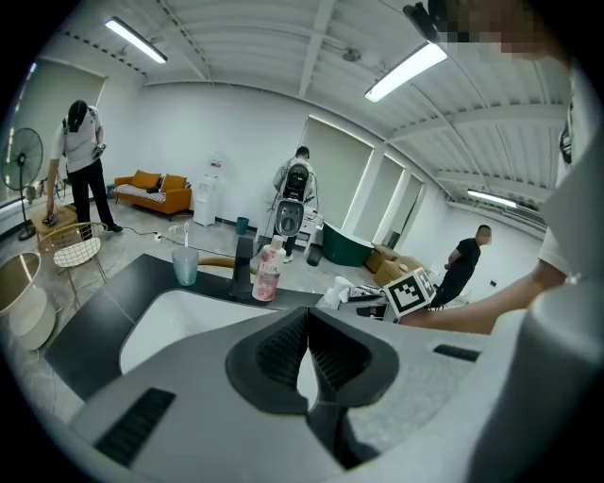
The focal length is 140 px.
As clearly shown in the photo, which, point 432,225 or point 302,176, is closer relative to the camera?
point 302,176

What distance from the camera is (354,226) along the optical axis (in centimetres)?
307.5

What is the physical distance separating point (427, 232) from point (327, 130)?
3.834m

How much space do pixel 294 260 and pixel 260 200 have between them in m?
1.340

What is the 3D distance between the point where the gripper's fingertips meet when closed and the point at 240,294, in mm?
235

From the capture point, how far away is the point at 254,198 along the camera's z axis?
2.575 meters

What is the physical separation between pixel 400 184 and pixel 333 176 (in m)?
1.746

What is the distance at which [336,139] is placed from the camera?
245.1 cm

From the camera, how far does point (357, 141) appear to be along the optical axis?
251.3 cm

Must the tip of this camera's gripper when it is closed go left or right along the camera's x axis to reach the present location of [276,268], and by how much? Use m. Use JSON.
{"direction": "left", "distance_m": 0.086}

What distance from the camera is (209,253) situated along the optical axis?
5.459ft

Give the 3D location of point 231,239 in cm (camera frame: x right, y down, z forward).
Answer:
(-119.2, -0.1, 220.8)

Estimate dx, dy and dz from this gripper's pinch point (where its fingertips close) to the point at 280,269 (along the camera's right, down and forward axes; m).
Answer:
(-0.075, 0.035, 0.297)

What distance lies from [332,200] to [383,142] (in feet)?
5.683

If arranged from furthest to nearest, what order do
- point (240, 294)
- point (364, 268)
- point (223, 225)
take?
point (364, 268), point (223, 225), point (240, 294)

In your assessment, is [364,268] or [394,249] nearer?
[364,268]

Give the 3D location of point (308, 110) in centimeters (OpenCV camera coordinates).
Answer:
(8.2, -243.0, 214.9)

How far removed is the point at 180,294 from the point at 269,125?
289.3 cm

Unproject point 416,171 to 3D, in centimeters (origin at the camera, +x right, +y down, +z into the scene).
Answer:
(283.8, -171.6, 282.9)

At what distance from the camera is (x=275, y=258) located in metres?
0.377

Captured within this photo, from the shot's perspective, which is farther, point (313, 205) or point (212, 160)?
point (313, 205)

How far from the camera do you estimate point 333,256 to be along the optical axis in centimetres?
261.5

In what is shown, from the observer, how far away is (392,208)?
3.126 metres

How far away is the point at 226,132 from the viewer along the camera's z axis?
6.717 ft

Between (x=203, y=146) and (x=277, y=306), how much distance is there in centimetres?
309.6

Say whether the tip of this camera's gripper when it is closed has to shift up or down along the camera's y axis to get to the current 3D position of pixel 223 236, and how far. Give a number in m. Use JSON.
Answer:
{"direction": "up", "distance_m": 0.102}

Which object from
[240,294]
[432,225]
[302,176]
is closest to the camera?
[240,294]
